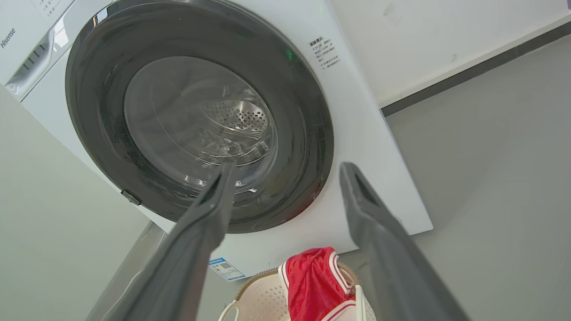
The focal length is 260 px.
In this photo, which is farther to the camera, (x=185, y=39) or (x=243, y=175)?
(x=243, y=175)

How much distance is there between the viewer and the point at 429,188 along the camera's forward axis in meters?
0.727

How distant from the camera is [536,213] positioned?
53.4 cm

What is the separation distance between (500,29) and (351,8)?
0.502 metres

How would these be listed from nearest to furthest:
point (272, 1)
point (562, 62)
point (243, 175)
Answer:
point (272, 1), point (243, 175), point (562, 62)

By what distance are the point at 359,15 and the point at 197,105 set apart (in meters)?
0.677

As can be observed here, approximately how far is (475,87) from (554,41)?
29.3 centimetres

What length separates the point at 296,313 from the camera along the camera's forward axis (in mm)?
549

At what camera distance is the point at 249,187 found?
58.4 centimetres

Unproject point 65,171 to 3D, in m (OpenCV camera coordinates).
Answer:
(-0.978, 0.049, 1.137)

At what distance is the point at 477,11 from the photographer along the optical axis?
2.729 feet

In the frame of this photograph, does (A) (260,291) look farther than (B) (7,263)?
No

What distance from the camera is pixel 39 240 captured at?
984mm

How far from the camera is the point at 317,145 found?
44.8 centimetres

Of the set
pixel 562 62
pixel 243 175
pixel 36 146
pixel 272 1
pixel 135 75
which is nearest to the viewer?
pixel 272 1

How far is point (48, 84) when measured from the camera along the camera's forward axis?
47.6 centimetres

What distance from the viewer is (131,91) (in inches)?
18.95

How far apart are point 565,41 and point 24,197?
2024mm

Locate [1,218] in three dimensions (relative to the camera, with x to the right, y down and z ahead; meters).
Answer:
(-1.029, 0.211, 0.898)

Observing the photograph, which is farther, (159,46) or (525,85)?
(525,85)

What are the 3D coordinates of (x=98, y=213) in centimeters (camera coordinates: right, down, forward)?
(-88.3, 25.1, 122.1)

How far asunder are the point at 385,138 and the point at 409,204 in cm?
18.2

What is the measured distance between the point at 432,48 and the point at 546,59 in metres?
0.348
